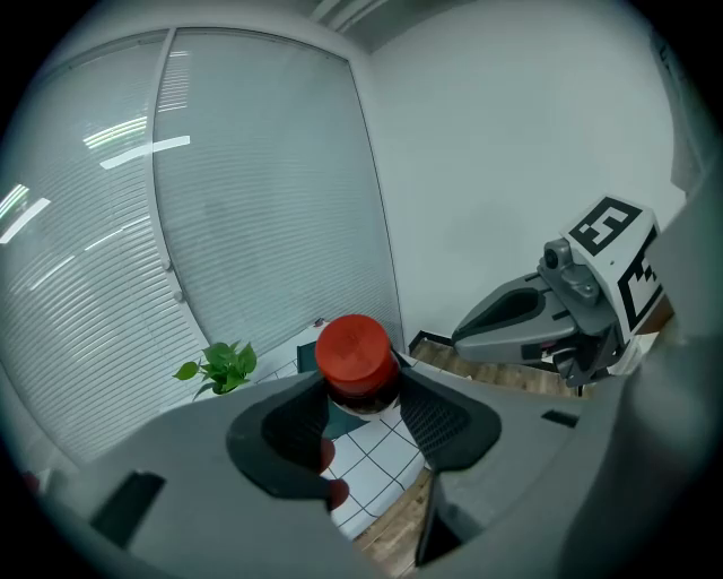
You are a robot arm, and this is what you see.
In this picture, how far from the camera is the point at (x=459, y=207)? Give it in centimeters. 78.9 cm.
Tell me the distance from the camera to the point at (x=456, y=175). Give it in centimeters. 72.5 cm.
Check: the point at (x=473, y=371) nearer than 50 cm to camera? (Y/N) N.
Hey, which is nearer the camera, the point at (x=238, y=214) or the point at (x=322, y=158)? The point at (x=238, y=214).
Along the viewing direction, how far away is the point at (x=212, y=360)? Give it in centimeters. 30.3 cm.
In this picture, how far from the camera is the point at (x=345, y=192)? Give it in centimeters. 83.5 cm.
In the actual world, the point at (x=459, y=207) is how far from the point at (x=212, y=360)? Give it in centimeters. 115.4 cm.
